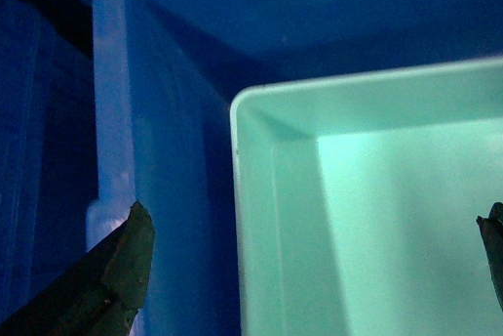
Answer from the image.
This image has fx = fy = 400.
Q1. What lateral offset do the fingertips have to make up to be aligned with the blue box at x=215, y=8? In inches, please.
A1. That's 1.7 in left.

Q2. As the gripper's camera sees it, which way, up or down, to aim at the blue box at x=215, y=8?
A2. Up, in the image.

